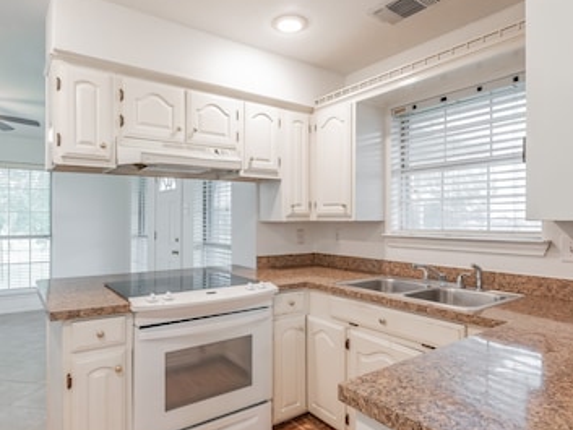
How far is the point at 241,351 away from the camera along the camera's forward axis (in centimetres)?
213

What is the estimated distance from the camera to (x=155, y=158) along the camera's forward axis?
2.02 metres

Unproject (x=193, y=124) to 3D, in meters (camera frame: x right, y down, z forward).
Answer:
(-0.57, -0.55, 2.36)

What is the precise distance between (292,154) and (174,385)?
5.57 feet

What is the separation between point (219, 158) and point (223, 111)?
387mm

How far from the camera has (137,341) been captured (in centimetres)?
176

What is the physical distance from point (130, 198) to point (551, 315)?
561cm

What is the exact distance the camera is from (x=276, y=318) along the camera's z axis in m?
2.35

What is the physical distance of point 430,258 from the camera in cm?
260

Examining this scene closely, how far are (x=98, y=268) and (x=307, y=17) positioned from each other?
5.01 metres

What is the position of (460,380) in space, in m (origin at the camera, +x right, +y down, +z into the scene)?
(0.39, 0.38, 0.94)

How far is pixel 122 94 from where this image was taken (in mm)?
2107

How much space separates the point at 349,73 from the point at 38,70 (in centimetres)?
246

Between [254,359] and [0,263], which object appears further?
[0,263]

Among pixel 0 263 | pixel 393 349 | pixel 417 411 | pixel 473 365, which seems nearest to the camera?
pixel 417 411

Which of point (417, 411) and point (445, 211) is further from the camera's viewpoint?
point (445, 211)

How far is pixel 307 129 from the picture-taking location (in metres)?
2.96

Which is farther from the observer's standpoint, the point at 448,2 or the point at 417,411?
the point at 448,2

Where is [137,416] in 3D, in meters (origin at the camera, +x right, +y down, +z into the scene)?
(-0.69, 0.93, 1.76)

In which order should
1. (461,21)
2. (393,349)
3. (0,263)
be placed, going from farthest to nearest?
(0,263)
(461,21)
(393,349)

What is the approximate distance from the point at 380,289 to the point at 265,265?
874mm

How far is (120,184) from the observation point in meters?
5.99

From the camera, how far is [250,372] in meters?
2.15
